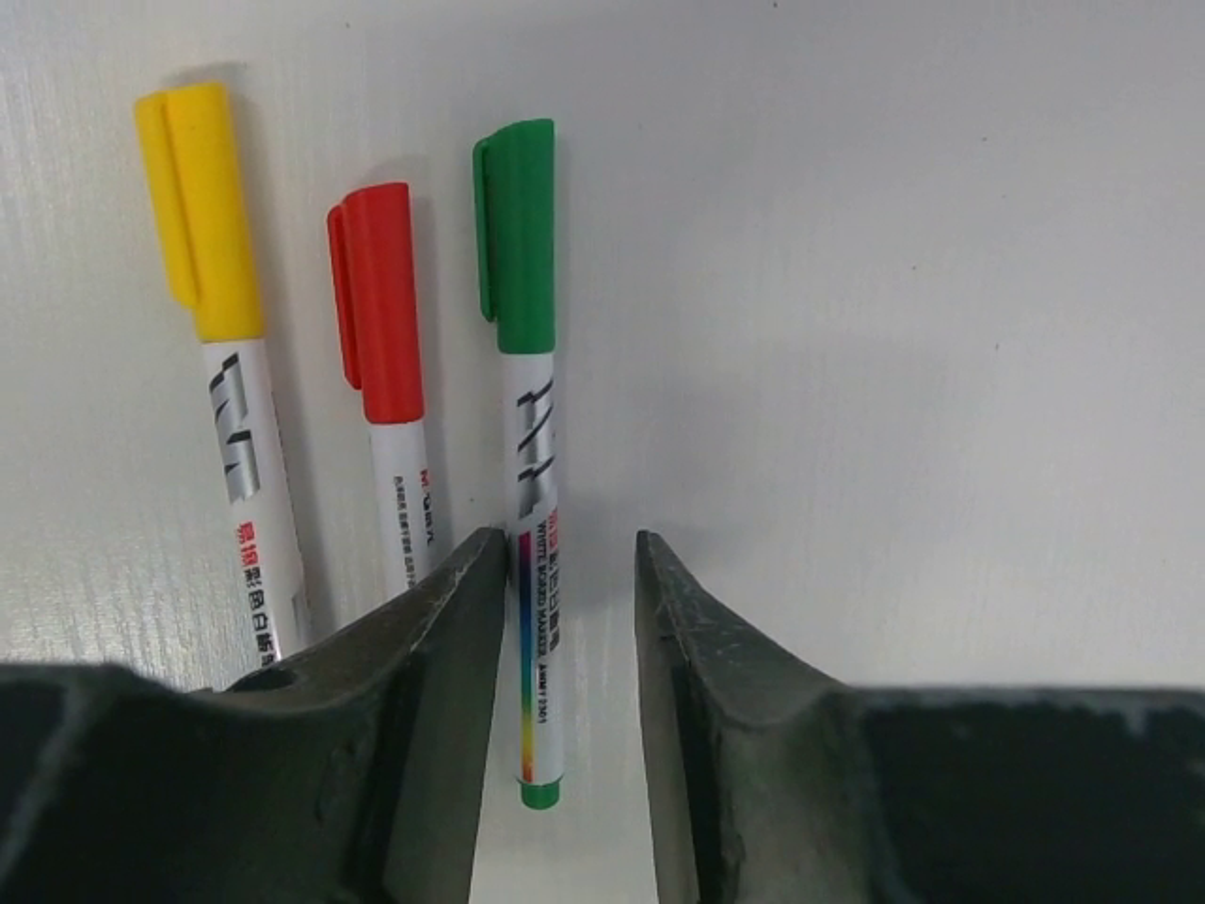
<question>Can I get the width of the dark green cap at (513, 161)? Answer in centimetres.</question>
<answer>Around 1.4 cm.</answer>
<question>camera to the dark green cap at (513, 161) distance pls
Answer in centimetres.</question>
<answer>Around 13.0 cm.</answer>
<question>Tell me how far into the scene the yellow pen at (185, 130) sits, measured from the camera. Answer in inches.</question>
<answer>Around 4.5 in.</answer>
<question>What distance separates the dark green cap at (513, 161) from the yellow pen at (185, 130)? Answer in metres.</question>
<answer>Around 0.052 m.</answer>
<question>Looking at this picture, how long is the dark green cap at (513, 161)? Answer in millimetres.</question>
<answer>Around 40 mm.</answer>
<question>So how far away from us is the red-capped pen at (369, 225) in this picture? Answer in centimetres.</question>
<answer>Around 12.6 cm.</answer>
